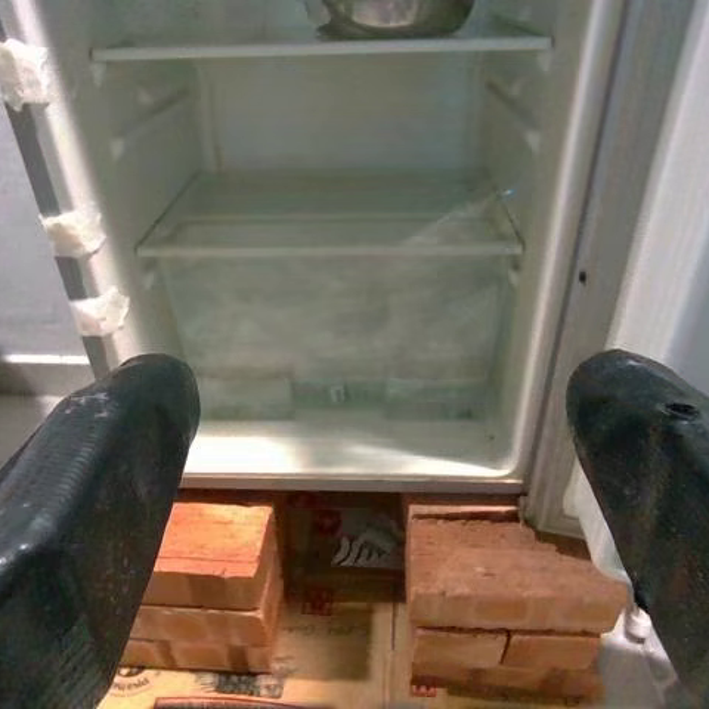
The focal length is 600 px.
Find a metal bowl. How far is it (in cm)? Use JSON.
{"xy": [439, 25], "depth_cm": 48.4}
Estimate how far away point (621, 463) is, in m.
0.084
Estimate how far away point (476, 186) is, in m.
0.720
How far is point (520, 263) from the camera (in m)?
0.574
